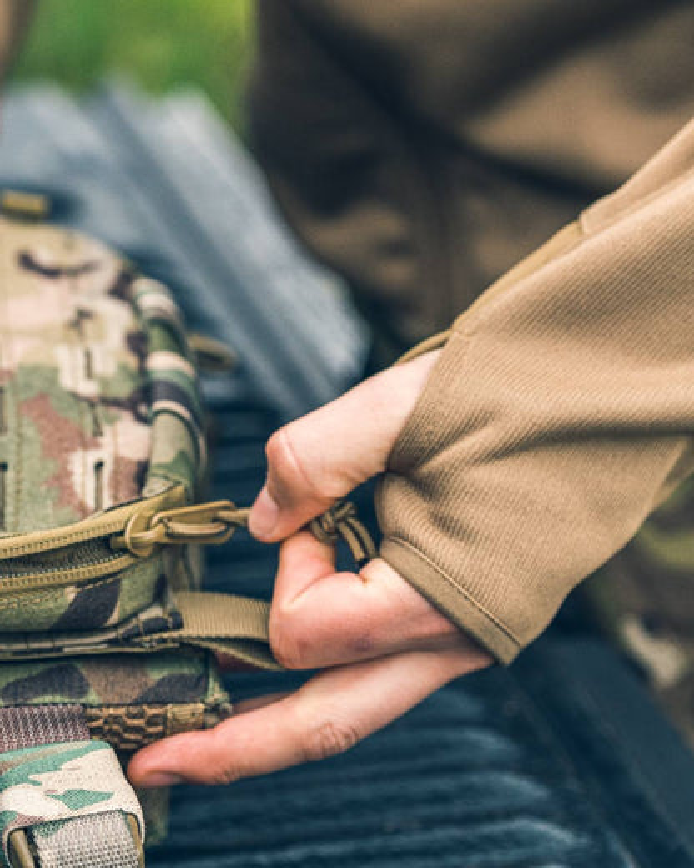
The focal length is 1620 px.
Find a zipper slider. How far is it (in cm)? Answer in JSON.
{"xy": [181, 526], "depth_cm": 42.9}
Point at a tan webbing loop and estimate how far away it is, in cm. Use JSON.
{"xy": [224, 626], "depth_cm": 43.6}
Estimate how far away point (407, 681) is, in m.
0.451
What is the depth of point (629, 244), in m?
0.438
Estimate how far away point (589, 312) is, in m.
0.442
